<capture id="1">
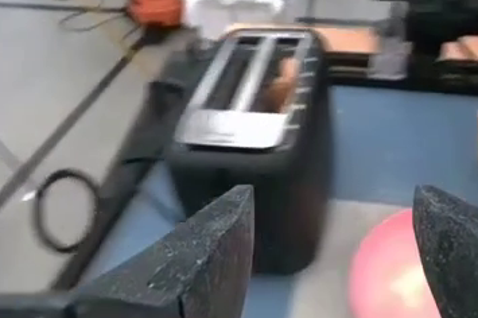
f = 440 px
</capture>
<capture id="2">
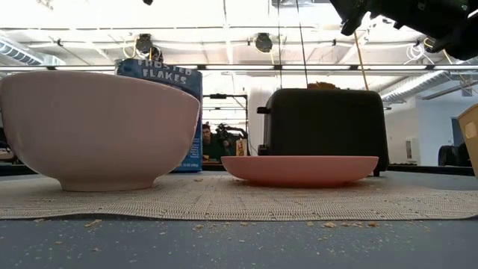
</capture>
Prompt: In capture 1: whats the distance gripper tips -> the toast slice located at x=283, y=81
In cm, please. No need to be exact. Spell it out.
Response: thirty-three centimetres

